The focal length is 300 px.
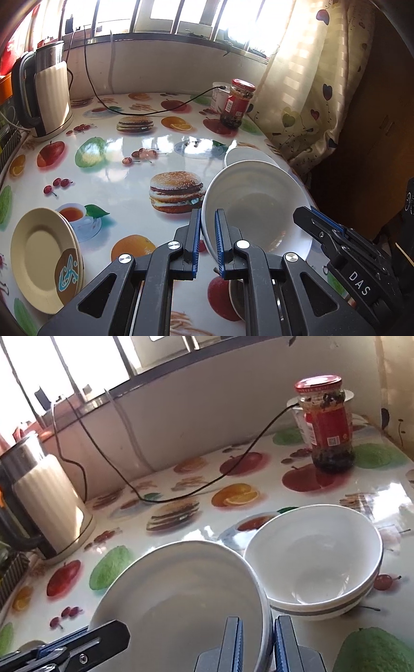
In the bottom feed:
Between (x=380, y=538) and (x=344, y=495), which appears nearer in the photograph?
(x=380, y=538)

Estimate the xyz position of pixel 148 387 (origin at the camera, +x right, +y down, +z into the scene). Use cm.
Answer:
(-13.0, -25.1, 59.2)

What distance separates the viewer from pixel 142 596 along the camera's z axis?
0.171 metres

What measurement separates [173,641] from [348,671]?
0.431 feet

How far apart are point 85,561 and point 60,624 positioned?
0.434ft

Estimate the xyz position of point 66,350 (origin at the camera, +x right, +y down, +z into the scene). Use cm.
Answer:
(-33.4, -36.3, 56.4)

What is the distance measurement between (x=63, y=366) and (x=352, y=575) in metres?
0.700

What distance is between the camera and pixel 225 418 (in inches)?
24.05

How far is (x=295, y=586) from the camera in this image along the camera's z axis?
9.27 inches

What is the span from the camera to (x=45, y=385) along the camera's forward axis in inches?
24.50

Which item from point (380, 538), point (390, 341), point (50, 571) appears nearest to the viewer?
point (380, 538)

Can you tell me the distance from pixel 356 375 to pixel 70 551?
2.187ft

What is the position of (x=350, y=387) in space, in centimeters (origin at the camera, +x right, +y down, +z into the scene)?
(28.5, -25.6, 53.2)

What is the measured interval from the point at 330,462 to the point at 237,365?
0.968ft

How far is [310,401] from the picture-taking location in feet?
1.163

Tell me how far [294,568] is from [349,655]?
89mm

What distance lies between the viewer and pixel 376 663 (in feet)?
0.547

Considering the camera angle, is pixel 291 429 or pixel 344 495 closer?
pixel 344 495

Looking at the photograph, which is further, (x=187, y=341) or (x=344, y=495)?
(x=187, y=341)

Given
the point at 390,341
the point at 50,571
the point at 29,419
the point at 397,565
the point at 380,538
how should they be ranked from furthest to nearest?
1. the point at 29,419
2. the point at 50,571
3. the point at 390,341
4. the point at 397,565
5. the point at 380,538

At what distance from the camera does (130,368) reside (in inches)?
22.91

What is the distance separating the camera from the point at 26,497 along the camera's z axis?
46.1 centimetres

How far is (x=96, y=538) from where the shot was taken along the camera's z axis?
529 mm
